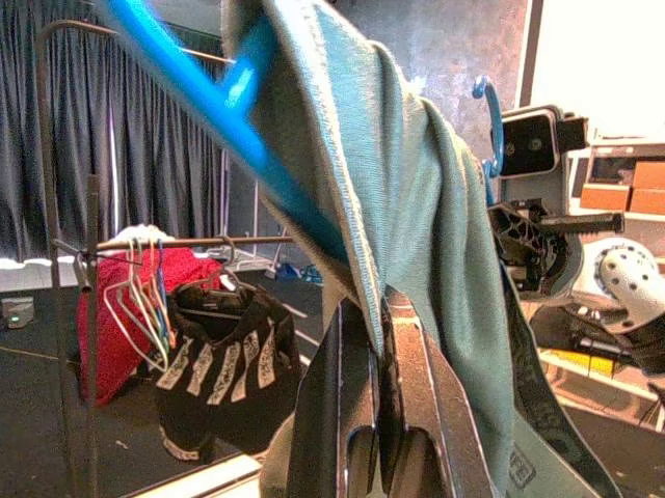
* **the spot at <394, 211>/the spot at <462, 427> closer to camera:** spot at <462, 427>
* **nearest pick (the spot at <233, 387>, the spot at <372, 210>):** spot at <372, 210>
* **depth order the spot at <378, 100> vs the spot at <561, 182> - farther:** spot at <561, 182>
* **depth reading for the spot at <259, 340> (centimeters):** 92.5
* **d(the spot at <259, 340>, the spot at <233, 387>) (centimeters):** 12.2
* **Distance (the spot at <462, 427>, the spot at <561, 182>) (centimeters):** 26.5
